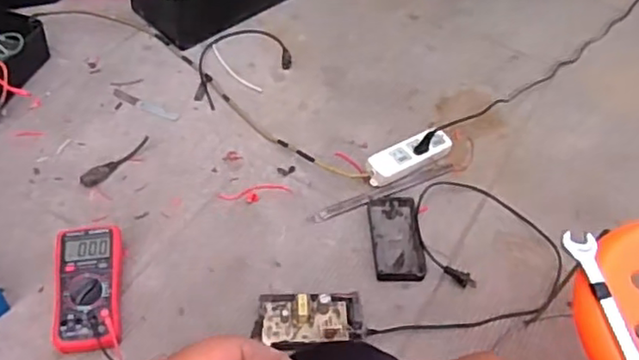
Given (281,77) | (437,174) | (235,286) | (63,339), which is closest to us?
(63,339)

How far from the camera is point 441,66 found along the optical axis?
130.7 centimetres

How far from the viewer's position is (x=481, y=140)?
1.181 meters

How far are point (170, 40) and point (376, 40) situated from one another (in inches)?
17.07

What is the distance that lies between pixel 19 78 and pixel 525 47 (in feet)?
3.505

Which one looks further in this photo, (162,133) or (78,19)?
(78,19)

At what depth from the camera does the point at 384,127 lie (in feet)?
3.891

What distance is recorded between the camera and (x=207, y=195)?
1055 mm

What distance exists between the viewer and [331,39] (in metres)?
1.333

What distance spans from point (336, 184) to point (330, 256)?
5.61 inches

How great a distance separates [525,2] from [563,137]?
0.485m

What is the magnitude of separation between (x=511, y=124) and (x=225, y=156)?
1.798 feet

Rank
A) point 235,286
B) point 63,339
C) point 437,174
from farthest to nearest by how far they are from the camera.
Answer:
point 437,174 > point 235,286 > point 63,339

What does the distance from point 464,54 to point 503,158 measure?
284mm

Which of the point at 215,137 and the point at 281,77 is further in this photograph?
the point at 281,77

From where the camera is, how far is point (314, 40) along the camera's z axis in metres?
1.328

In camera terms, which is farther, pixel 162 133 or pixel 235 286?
pixel 162 133

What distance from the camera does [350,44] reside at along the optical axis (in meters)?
1.326

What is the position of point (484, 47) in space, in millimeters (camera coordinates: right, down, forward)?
(352, -282, 1330)

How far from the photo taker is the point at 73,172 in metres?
1.063

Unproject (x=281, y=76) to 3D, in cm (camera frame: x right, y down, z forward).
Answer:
(-7.7, -20.8, 125.3)

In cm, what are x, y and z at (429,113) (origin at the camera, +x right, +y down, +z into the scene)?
(21.4, -13.0, 121.8)

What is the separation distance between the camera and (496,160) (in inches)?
45.43
